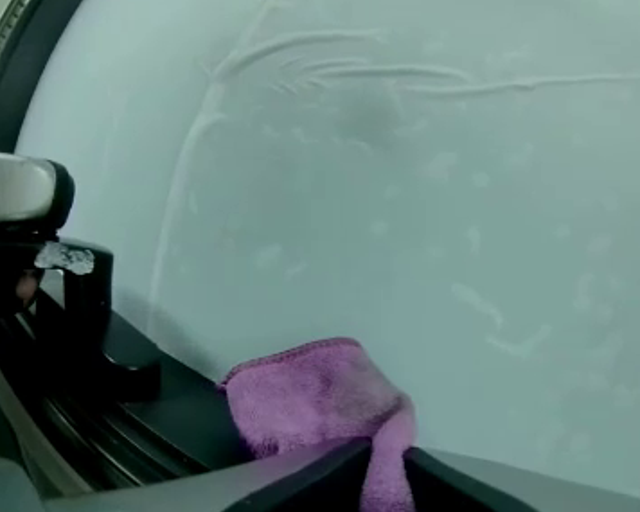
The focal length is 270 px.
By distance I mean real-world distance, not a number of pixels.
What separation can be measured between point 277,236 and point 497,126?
11.5cm

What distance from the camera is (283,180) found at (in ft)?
0.449

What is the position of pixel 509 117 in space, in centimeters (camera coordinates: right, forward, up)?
(8.2, 10.3, 6.9)

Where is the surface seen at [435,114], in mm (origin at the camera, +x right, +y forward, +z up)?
(49, 115, 68)

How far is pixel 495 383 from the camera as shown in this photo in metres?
0.100

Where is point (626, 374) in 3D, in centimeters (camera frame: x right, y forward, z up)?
(15.5, 7.3, -5.5)

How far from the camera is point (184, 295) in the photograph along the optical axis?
15.5 cm

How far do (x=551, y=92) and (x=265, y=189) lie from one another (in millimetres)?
149

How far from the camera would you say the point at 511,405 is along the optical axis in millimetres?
97

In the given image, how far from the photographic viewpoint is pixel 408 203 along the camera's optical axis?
11.7 cm

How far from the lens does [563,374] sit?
0.087 meters

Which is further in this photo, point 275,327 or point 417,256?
point 275,327

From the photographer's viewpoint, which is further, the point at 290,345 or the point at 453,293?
the point at 290,345

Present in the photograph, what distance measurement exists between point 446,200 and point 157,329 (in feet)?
0.587

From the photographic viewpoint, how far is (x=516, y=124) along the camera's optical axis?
0.102 metres

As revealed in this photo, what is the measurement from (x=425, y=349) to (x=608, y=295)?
0.318ft

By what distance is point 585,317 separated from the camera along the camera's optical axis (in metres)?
0.086

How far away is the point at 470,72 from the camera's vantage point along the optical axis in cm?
11.0

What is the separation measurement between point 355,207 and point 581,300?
0.117 metres

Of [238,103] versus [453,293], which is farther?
[238,103]

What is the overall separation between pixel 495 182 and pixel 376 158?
5.4cm
